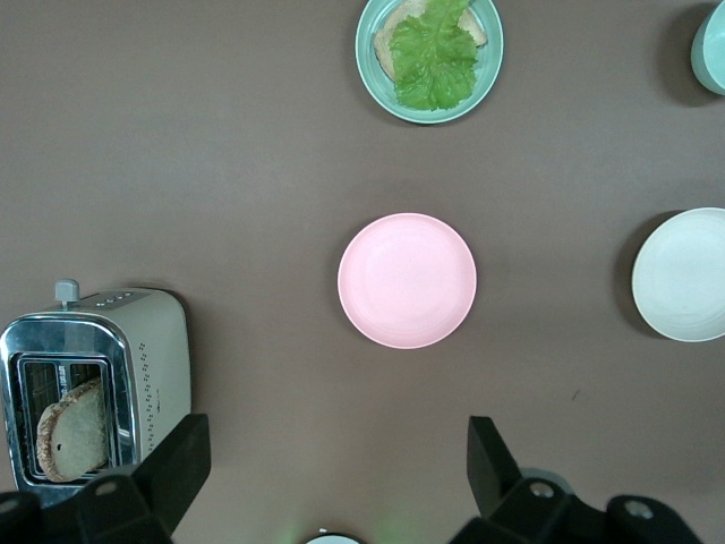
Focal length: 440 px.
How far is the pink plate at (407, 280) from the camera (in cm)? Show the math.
Physical span ~ 20.3 cm
Opposite edges: (338, 281), (477, 281)
Span in pixels = 477 - 338 = 139 px
Depth = focal length * physical span / span in pixels = 440 * 20.3 / 139 = 64.3 cm
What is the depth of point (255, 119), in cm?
62.1
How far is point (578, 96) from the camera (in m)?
0.618
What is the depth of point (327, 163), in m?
0.631
